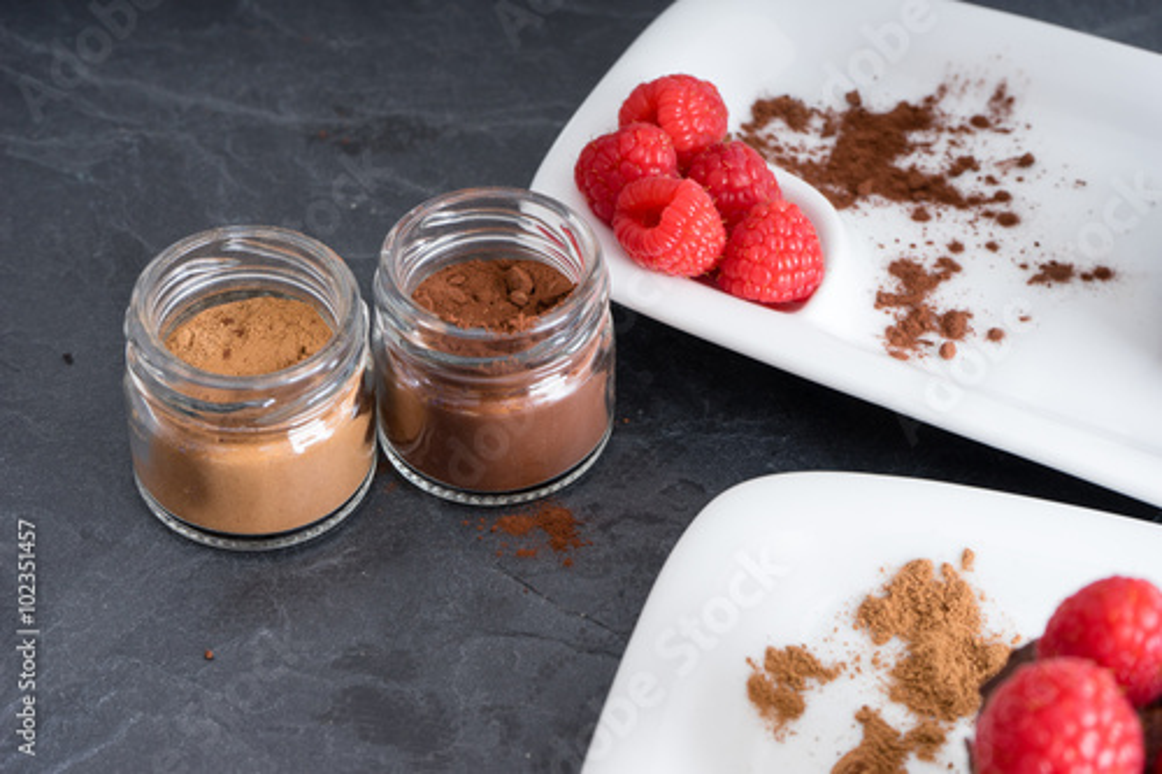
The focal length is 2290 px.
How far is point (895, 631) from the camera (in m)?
0.39
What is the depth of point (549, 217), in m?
0.43
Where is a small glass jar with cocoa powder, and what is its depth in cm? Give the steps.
Location: (249, 389)
Edge pixels: (238, 226), (261, 547)
Size in pixels = √((261 − 238)² + (547 − 226)²) = 322 px
Real size ≈ 5.8 cm
Depth = focal length × real size / size in pixels = 2290 × 5.8 / 322 = 41.2 cm
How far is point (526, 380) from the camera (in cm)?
40.9
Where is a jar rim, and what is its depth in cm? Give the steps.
Location: (493, 203)
Edge pixels: (377, 266), (603, 261)
Size in pixels = √((603 − 377)² + (266 − 261)²) = 226 px
Real size ≈ 4.1 cm
Depth = focal length × real size / size in pixels = 2290 × 4.1 / 226 = 41.5 cm
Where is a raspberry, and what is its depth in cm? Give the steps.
Location: (772, 256)
Edge pixels: (737, 296), (807, 219)
Size in pixels = √((807 − 737)² + (296 − 219)²) = 104 px
Real size ≈ 1.9 cm
Depth = focal length × real size / size in pixels = 2290 × 1.9 / 104 = 41.8 cm
